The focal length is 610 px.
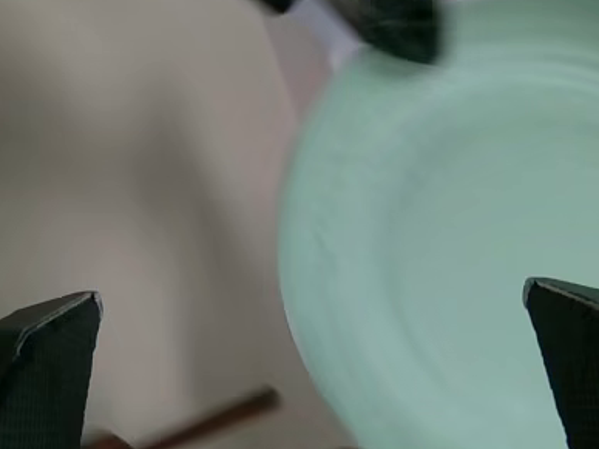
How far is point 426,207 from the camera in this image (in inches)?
9.25

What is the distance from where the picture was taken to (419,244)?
0.228 meters

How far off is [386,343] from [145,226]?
165 millimetres

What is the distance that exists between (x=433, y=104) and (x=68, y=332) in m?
0.197

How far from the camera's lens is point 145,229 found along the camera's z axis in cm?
32.3

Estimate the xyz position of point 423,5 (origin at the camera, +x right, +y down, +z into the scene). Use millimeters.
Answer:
(44, -79, 230)

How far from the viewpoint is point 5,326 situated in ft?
0.242

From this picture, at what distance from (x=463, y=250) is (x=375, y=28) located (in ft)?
0.291

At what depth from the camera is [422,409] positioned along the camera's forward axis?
203mm

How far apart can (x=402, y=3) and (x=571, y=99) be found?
0.228ft

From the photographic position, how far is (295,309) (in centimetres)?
20.5

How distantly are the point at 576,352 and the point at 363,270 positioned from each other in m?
0.134

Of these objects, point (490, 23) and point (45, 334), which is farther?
point (490, 23)

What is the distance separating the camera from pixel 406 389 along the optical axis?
0.675 feet

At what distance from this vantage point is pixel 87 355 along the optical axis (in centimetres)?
9.2

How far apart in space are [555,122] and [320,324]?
0.367ft

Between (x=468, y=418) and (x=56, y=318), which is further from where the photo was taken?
(x=468, y=418)

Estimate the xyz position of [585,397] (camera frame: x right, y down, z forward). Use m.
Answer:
(0.040, 0.024, 0.086)

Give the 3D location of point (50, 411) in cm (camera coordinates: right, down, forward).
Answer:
(-3.2, 2.4, 7.4)

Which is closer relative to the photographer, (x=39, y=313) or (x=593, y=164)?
(x=39, y=313)

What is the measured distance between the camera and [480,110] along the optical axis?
245mm
